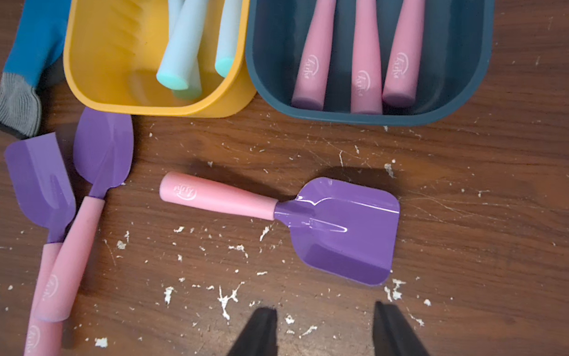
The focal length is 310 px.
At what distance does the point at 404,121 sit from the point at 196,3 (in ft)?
0.675

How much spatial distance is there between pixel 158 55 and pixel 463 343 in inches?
14.47

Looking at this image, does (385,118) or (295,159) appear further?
(295,159)

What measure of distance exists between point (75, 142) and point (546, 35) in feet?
1.484

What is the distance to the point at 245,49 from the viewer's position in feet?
0.731

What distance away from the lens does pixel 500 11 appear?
23.2cm

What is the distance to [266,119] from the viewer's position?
0.960 ft

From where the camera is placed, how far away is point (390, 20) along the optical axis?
0.253m

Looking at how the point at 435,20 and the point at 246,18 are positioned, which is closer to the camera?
the point at 246,18

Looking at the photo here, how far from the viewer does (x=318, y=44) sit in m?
0.246

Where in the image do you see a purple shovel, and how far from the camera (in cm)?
[340,234], 25.3 cm

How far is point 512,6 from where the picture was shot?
9.05 inches

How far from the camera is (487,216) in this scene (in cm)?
23.4

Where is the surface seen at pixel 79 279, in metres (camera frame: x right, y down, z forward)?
(-0.191, 0.087, 0.323)

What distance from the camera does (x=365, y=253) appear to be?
0.244 metres

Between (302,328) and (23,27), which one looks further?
(23,27)

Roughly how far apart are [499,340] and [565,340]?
0.144 ft

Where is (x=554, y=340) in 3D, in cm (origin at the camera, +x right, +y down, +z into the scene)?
(19.7, 11.0, 21.8)
